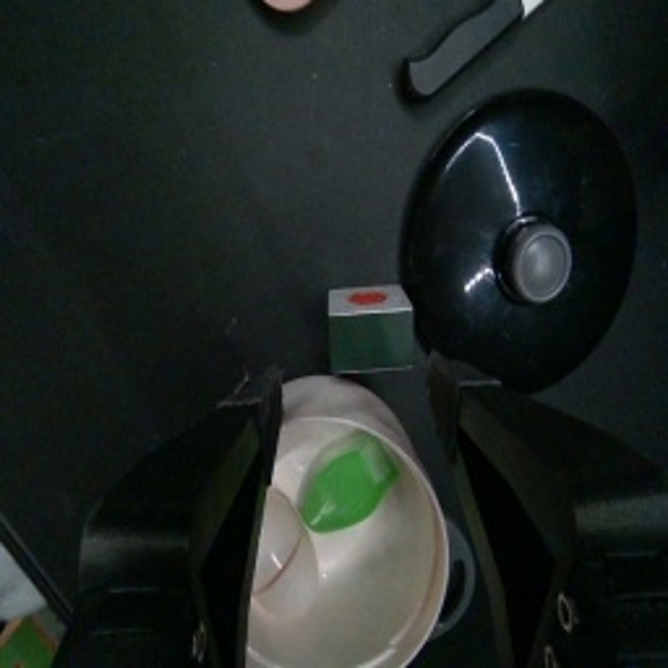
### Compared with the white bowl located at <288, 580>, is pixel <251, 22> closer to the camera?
yes

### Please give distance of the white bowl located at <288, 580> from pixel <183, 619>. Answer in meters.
0.162 m

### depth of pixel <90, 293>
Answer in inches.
8.1 in

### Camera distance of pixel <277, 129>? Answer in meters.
0.193 m

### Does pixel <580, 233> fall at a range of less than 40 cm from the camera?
yes

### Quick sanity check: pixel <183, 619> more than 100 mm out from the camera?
no

